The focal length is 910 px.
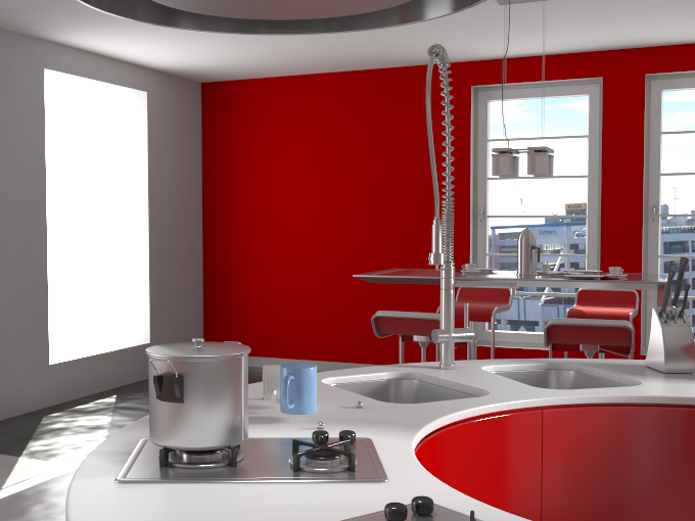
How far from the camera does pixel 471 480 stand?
83.5 inches

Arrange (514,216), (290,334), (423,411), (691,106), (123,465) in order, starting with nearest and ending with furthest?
(123,465) < (423,411) < (691,106) < (514,216) < (290,334)

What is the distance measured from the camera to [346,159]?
7.81 m

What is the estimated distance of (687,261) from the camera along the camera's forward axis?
8.47 feet

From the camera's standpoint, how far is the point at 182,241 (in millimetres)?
8012

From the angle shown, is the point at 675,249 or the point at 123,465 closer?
the point at 123,465

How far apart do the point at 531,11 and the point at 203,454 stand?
15.5 feet

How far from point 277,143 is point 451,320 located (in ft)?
18.3

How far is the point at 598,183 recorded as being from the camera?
7.20m

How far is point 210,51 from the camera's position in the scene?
679 cm

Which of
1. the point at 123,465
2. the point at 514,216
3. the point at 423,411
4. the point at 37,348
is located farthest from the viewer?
the point at 514,216

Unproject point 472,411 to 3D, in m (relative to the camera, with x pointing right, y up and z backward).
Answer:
(0.29, -0.35, -2.11)

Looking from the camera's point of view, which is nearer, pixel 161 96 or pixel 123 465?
pixel 123 465

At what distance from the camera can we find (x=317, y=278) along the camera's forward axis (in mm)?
7951

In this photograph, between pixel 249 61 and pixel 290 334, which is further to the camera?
pixel 290 334

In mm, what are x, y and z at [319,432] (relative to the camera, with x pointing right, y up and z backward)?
(-54, -329, -1731)

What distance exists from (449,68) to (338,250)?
5.81 ft

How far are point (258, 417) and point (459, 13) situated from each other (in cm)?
427

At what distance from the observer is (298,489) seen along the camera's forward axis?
4.76 ft

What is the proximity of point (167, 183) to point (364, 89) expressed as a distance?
6.14 ft

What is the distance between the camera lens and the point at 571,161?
7280 mm

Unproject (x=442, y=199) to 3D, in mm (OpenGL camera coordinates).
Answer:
(770, 498, -7530)

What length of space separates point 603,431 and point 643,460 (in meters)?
0.12
